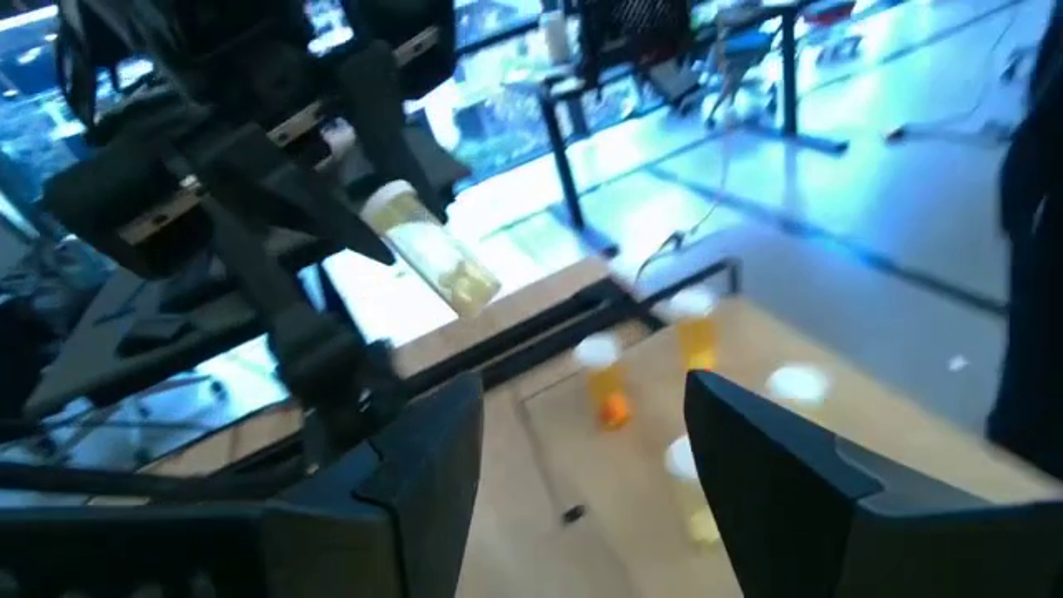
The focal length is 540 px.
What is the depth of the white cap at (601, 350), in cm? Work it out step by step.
Actual span ≈ 2.8 cm
Endpoints: (575, 350), (620, 350)
Apparent span = 620 - 575 = 45 px
Distance = focal length × actual span / apparent span = 540 × 2.8 / 45 = 33.6 cm
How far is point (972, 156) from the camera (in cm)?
239.4
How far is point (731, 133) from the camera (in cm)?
332.4
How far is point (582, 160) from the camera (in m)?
3.58
